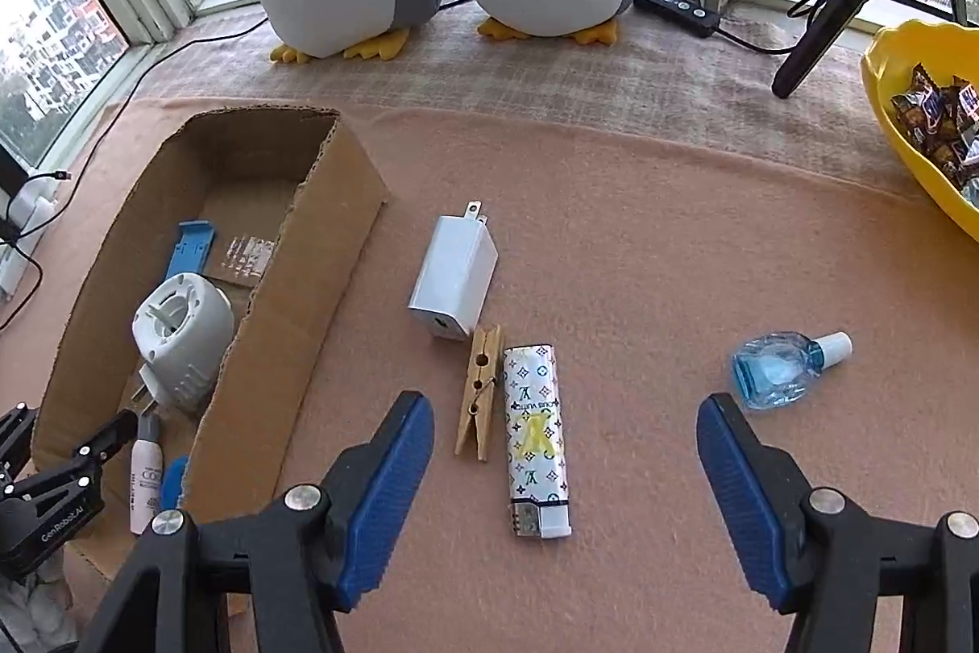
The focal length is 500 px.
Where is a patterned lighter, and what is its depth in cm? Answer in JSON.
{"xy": [535, 438], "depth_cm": 19.3}
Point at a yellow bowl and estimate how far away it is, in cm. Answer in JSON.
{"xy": [924, 164], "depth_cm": 18.8}
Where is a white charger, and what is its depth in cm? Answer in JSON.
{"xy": [453, 276], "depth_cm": 20.7}
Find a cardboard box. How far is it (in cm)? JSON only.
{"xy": [320, 260], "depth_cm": 21.9}
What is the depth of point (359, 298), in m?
0.246
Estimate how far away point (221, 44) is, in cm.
43.9
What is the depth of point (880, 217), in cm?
23.3
